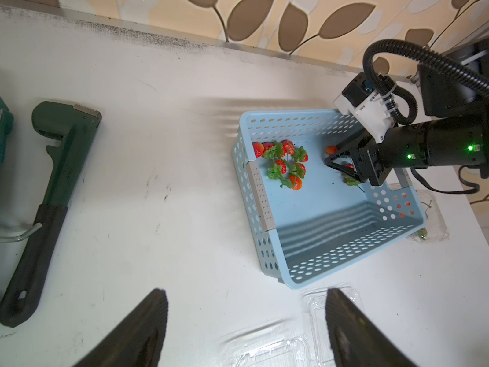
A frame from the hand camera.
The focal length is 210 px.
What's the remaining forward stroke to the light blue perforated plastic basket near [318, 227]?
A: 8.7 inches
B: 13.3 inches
A
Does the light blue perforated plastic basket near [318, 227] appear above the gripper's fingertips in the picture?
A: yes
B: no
A
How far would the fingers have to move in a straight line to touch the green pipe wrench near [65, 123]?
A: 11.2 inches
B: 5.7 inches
A
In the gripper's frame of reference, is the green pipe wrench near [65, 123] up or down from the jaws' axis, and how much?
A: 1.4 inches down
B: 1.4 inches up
B
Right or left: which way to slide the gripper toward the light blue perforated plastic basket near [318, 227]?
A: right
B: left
A
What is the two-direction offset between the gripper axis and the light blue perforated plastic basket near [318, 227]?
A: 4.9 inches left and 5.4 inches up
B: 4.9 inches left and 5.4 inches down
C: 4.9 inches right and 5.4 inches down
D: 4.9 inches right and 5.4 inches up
C
